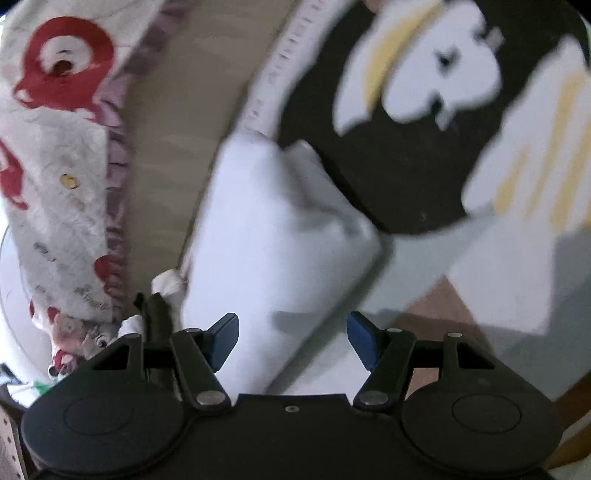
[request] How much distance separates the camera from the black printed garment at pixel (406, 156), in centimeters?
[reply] 14.9 cm
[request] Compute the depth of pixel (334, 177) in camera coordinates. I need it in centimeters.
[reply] 20.4 cm
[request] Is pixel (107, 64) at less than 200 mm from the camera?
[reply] no
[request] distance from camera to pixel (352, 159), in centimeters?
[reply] 18.8 cm
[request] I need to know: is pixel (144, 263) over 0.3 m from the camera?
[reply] yes
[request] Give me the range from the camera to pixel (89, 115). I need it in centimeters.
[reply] 31.0 cm
